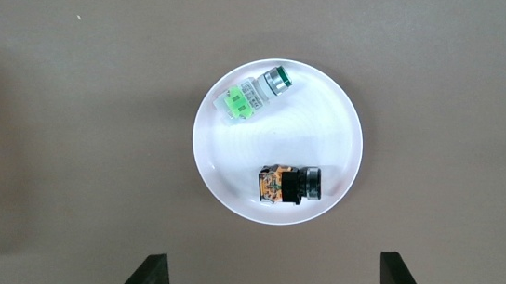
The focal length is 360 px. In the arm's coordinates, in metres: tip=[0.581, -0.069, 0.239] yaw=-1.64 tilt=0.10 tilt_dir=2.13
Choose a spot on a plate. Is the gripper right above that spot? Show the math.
Plate: pixel (309, 126)
Where the gripper would land: (304, 143)
Gap right in the image: about 0.006 m
Gap up in the image: about 0.019 m
Image right, in the arm's axes = (cos(yaw), sin(yaw)) = (cos(-1.64), sin(-1.64)) = (-0.069, -0.998)
Image up, in the arm's axes = (-sin(yaw), cos(yaw)) = (0.998, -0.069)
Move = gap right * image right + gap up * image up = 0.006 * (-0.069, -0.998) + 0.019 * (0.998, -0.069) = (0.019, -0.007) m
New position = tip + move = (0.581, -0.069) + (0.019, -0.007) = (0.600, -0.076) m
Distance to move = sqrt(0.019^2 + (-0.007)^2) = 0.02025 m
Lined up (within 0.02 m)? 0.02025 >= 0.02, so no
